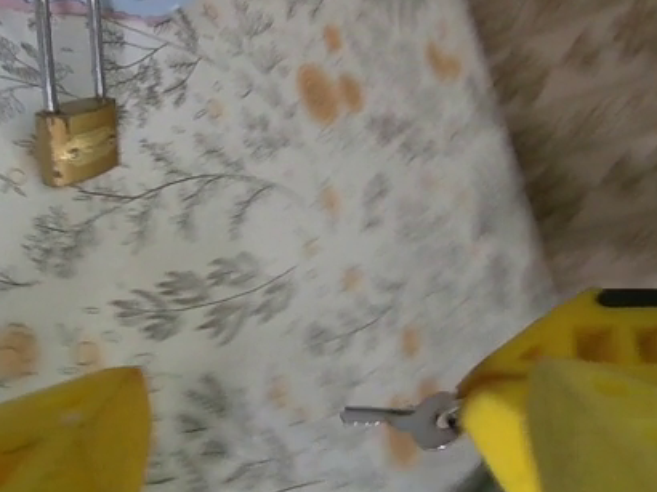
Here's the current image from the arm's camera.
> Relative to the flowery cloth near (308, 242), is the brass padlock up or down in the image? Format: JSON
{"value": "up"}
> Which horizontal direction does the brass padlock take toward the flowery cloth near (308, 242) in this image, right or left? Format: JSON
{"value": "right"}
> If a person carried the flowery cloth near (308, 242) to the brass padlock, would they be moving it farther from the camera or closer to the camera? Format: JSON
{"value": "closer"}
